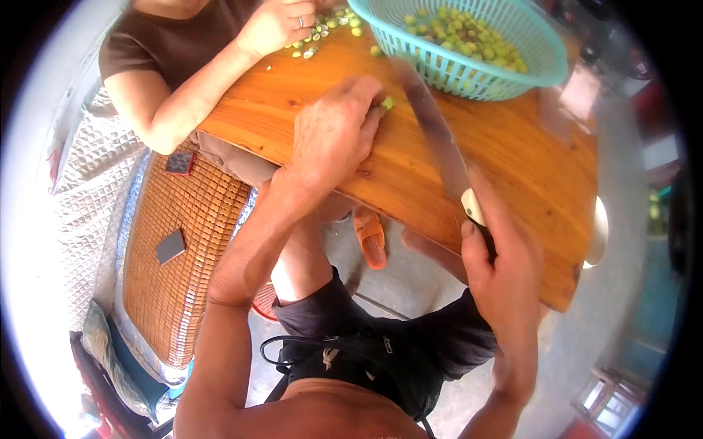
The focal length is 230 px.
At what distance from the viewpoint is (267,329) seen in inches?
37.56

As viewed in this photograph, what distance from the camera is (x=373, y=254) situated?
863 millimetres

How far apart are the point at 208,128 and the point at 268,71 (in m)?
0.131

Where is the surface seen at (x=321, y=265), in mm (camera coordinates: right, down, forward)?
(-38, 68, 392)

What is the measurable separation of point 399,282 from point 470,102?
74.2cm

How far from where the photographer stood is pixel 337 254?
0.922 metres

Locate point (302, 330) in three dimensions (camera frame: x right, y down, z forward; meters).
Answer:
(-0.079, 0.200, 0.399)

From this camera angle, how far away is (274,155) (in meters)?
0.256

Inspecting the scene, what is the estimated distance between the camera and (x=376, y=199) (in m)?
0.236

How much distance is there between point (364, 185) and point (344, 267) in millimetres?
699

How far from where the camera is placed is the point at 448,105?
0.227m

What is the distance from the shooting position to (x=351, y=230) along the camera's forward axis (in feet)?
2.922

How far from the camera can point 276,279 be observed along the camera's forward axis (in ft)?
1.229

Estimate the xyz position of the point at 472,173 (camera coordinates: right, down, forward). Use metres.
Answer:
(0.110, -0.046, 0.166)

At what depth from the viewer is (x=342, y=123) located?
0.178 m
